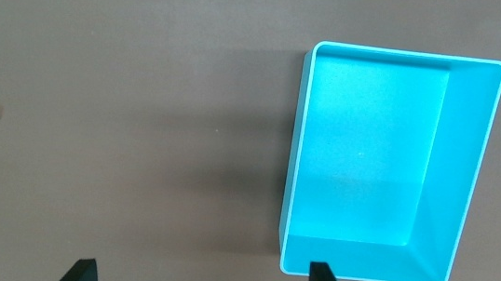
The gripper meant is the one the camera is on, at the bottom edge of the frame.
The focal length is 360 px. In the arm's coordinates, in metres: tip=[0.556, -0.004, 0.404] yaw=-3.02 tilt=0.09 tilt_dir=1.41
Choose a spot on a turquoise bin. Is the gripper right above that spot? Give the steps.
Turquoise bin: at (298, 148)
Going straight down, the gripper lands at: (227, 126)
Offset right in the picture: about 0.096 m
Offset up in the picture: about -0.015 m
Picture right, in the arm's axes = (cos(yaw), sin(yaw)) = (cos(-3.02), sin(-3.02)) = (-0.993, -0.121)
Picture up, in the arm's axes = (-sin(yaw), cos(yaw)) = (0.121, -0.993)
Move = offset right * picture right + offset up * picture up = 0.096 * (-0.993, -0.121) + (-0.015) * (0.121, -0.993) = (-0.097, 0.003) m
Goal = tip + move = (0.556, -0.004) + (-0.097, 0.003) = (0.459, -0.001) m
Distance to move = sqrt((-0.097)^2 + 0.003^2) = 0.097 m
Lined up (within 0.02 m)? 0.097 >= 0.02, so no
